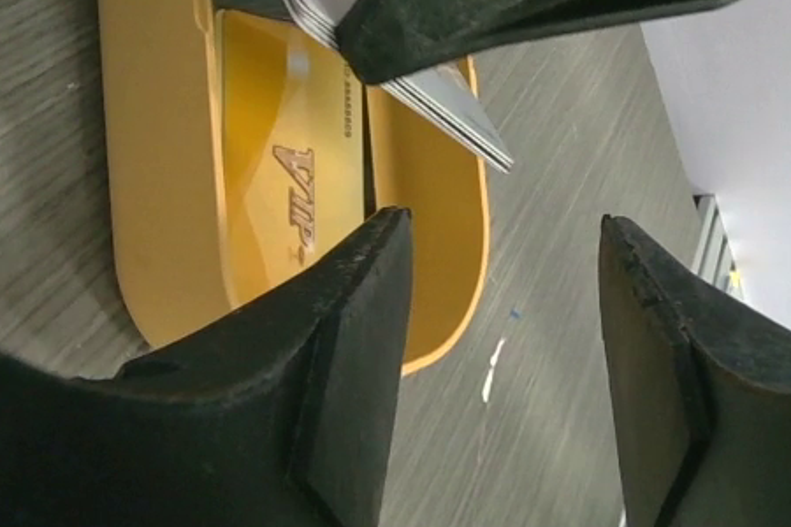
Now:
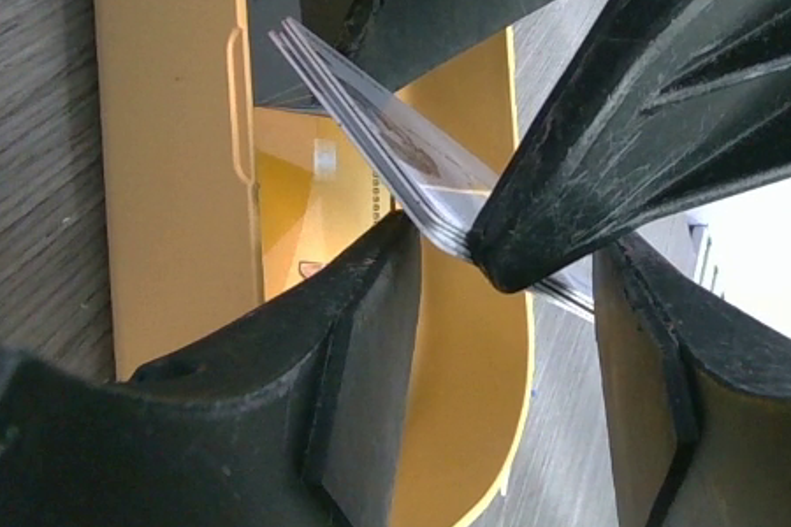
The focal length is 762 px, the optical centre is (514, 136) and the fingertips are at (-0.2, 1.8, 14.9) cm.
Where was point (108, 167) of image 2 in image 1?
[102, 42]
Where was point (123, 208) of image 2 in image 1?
[114, 71]
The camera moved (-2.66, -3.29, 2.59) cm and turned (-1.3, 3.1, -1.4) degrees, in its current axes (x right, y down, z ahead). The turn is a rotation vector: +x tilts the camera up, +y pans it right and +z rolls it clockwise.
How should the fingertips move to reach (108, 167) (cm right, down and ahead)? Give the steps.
Match in image 1: (102, 42)
Lens distortion: small
With the camera's turn undone = (102, 42) rotated by (1.3, -3.1, 1.4) degrees = (48, 10)
Disparity in y = 10 - 167 = -157 px
Pixels from centre = 10 - 136 = -126 px
Depth = (focal length * move down - pixels from centre * move ahead) / disparity = (762 * (-3.29) - (-126) * 2.59) / (-157) = (-2506.98 - (-326.34)) / (-157) = -2180.64 / (-157) = 13.9 cm
Right of the camera = (x - centre x) * depth / focal length = (108 - 514) * 13.9 / 762 = -7.4 cm
Down from the camera = (y - centre y) * depth / focal length = (167 - 136) * 13.9 / 762 = 0.6 cm
From the fingertips = (right, down, depth) - fingertips = (-7.4, 0.6, 13.9) - (-0.2, 1.8, 14.9) = (-7.2, -1.2, -1.0) cm
Between the fingers? no
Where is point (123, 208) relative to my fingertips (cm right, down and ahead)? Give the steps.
Match in image 1: (114, 71)
Lens distortion: small
With the camera's turn undone = (114, 71) rotated by (1.3, -3.1, 1.4) degrees = (61, 41)
Disparity in y = 41 - 208 = -167 px
Pixels from centre = 41 - 136 = -95 px
Depth = (focal length * move down - pixels from centre * move ahead) / disparity = (762 * (-3.29) - (-95) * 2.59) / (-167) = (-2506.98 - (-246.05)) / (-167) = -2260.93 / (-167) = 13.5 cm
Right of the camera = (x - centre x) * depth / focal length = (123 - 514) * 13.5 / 762 = -6.9 cm
Down from the camera = (y - centre y) * depth / focal length = (208 - 136) * 13.5 / 762 = 1.3 cm
From the fingertips = (right, down, depth) - fingertips = (-6.9, 1.3, 13.5) - (-0.2, 1.8, 14.9) = (-6.7, -0.5, -1.4) cm
Between the fingers? no
